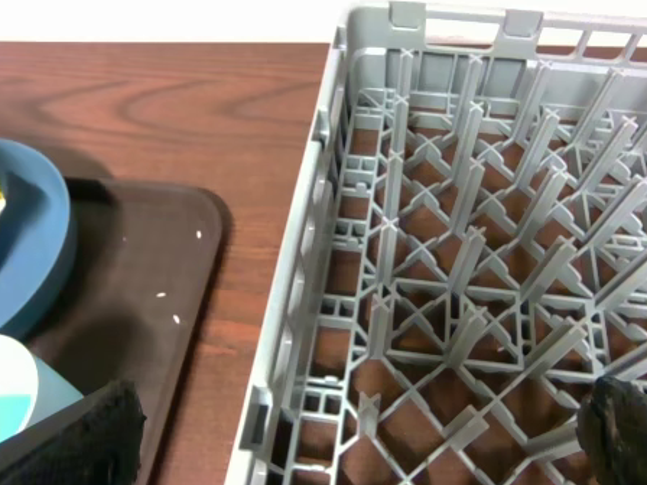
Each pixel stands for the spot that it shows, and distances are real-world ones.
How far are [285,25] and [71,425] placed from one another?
1.649ft

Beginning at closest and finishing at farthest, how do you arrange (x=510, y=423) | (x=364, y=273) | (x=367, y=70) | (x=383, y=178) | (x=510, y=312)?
(x=510, y=423) < (x=510, y=312) < (x=364, y=273) < (x=383, y=178) < (x=367, y=70)

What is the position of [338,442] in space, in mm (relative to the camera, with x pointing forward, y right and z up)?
(289, 10, -124)

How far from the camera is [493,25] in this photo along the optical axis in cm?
37.8

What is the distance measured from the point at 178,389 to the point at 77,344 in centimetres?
8.5

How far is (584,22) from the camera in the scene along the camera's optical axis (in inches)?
14.17

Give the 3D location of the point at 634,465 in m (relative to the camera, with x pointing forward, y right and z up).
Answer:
(0.076, 0.054, -0.039)

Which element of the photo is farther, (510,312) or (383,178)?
(383,178)

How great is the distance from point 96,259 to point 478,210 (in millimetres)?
309

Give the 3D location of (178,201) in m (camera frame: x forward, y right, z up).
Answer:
(0.408, -0.123, 0.035)

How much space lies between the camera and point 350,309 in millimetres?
341

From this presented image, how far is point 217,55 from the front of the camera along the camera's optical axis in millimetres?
517

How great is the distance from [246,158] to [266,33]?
0.17 meters

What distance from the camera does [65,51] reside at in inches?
21.00

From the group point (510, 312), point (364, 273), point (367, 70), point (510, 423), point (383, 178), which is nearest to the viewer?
point (510, 423)

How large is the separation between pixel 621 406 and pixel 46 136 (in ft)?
1.69

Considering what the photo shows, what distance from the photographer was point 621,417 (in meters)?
0.08

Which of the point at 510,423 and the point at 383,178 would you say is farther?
the point at 383,178

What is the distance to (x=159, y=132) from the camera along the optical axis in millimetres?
461

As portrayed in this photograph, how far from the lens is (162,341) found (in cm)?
34.7

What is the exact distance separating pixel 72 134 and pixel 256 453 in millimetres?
378

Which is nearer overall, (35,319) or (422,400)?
(422,400)

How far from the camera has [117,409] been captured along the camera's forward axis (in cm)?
8.7
